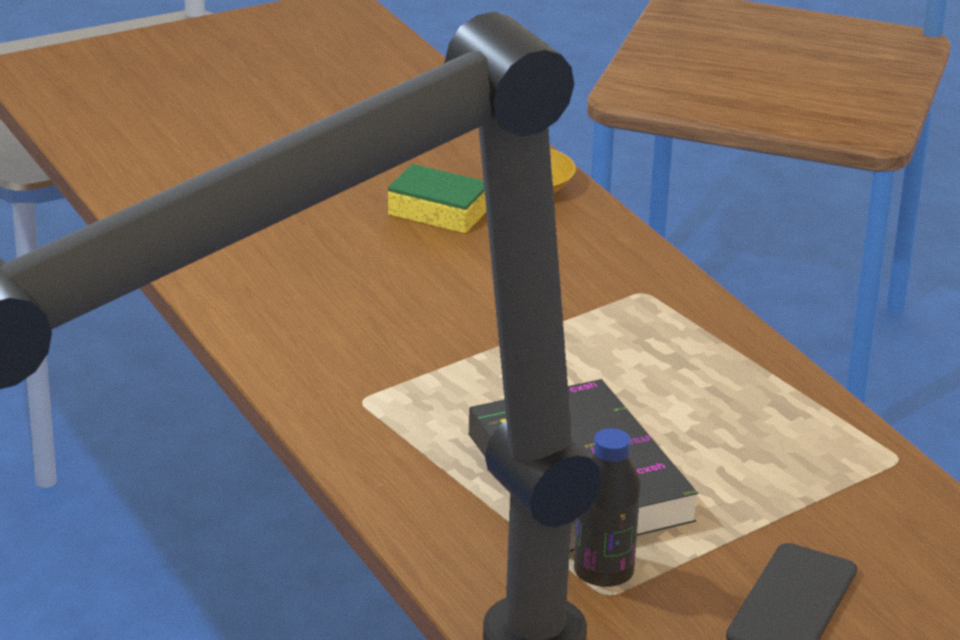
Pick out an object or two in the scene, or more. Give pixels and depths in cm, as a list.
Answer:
- bottle (610,516): 205.1 cm

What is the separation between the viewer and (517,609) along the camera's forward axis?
6.443 ft

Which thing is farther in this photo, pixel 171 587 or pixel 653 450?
pixel 171 587

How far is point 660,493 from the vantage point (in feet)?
7.074

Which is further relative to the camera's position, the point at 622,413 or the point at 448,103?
the point at 622,413

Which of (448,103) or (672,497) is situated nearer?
(448,103)

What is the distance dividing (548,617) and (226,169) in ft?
1.799

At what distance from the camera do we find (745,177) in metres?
4.071

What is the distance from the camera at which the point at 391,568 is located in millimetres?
2106

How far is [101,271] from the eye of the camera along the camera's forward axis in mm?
1533

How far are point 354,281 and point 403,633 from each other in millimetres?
660

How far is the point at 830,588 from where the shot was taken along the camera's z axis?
2085mm

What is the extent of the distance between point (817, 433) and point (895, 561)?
0.201 metres

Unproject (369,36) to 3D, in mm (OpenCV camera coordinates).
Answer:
(-138, -353, 3031)

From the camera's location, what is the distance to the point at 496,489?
7.246 ft

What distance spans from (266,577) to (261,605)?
5.8 centimetres

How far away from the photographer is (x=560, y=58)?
1683mm

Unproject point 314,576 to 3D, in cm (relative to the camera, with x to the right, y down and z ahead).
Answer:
(-21.2, 32.8, 311.4)
